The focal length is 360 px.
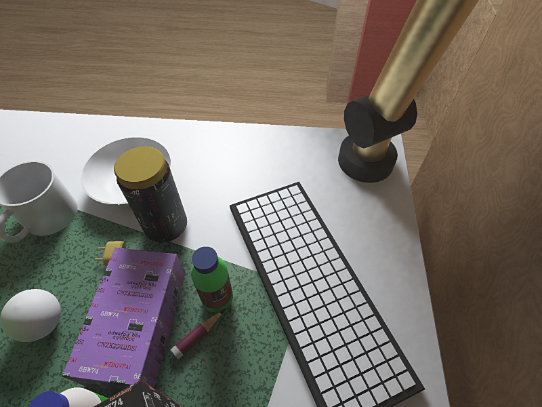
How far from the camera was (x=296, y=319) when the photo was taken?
494mm

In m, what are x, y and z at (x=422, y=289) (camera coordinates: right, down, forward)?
(0.223, 0.127, 0.536)

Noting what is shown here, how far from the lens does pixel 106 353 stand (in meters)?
0.424

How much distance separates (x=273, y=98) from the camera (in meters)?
2.152

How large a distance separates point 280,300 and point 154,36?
2.557 meters

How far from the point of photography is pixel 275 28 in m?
2.607

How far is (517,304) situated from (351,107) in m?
0.353

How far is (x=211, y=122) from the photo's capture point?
2.451ft

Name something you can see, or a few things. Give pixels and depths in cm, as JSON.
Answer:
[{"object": "marker", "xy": [194, 336], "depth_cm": 48.2}, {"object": "keyboard", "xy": [322, 304], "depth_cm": 50.6}, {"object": "box", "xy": [127, 321], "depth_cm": 44.6}, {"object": "bottle", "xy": [211, 279], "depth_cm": 44.1}]

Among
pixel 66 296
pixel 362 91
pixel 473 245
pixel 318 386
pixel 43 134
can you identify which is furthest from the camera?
pixel 362 91

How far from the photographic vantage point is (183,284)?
1.775ft

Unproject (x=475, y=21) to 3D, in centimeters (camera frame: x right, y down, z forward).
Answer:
(85.3, -76.0, 152.2)

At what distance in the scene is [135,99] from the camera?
2150mm

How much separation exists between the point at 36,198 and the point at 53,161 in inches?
7.25

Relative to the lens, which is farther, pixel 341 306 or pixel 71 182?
pixel 71 182

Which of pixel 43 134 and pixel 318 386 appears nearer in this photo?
pixel 318 386

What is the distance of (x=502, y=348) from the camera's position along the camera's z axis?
0.476m

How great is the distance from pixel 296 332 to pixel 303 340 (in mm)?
15
